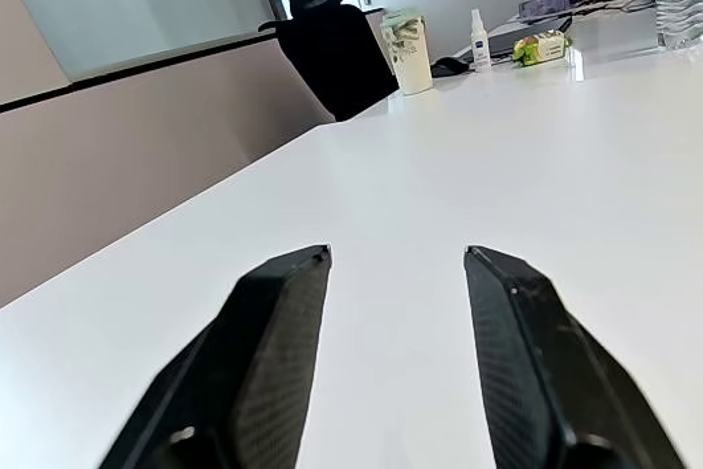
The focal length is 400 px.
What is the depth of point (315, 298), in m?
0.09
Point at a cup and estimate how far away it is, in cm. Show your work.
Position in the image: (401, 25)
Edge pixels: (389, 56), (426, 47)
Apparent size = √((426 - 389)² + (56 - 47)²) = 38 px
Physical size ≈ 7.8 cm
Distance = focal length · physical size / apparent size = 400 · 7.8 / 38 = 82.1 cm
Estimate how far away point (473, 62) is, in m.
0.94
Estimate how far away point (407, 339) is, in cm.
22.4
